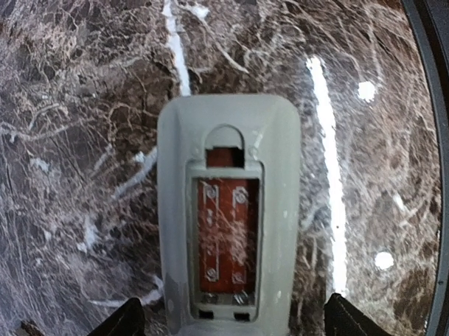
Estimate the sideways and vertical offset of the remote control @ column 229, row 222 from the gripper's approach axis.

0.3 centimeters left and 3.6 centimeters up.

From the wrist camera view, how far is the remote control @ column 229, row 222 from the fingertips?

~3.9 centimeters.

